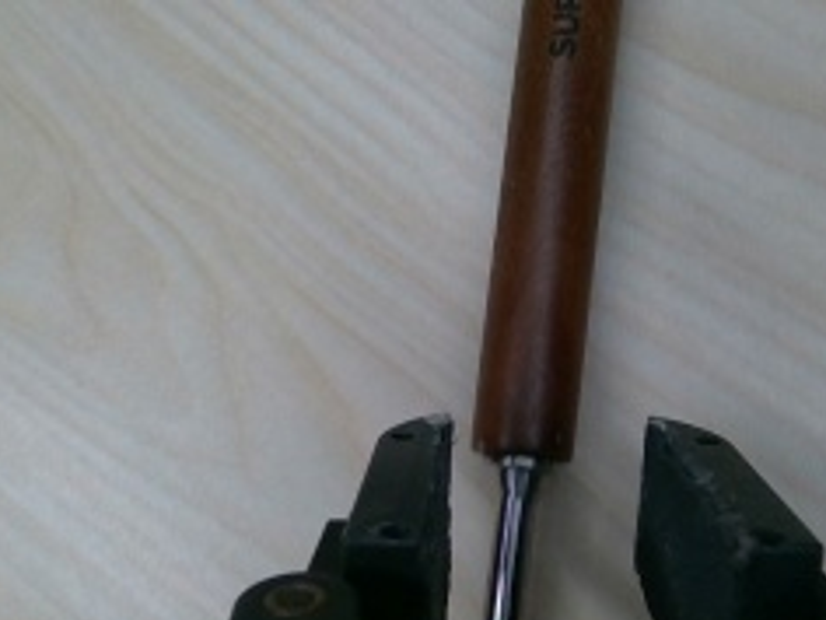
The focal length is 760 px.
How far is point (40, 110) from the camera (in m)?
0.155
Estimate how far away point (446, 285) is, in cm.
14.2
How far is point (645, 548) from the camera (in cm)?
9.8
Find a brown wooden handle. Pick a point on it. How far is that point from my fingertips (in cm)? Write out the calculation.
Where the fingertips would meet: at (530, 478), depth ≈ 11.2 cm
Brown wooden handle: at (568, 43), depth ≈ 13.1 cm
Forward = object depth − fingertip depth = 13.1 − 11.2 = 1.9 cm
Right of the fingertips ≈ 0.8 cm
Down from the fingertips ≈ -7.4 cm
Straight-line distance = √(forward² + right² + down²) = √(1.9² + 0.8² + (-7.4)²) = 7.7 cm
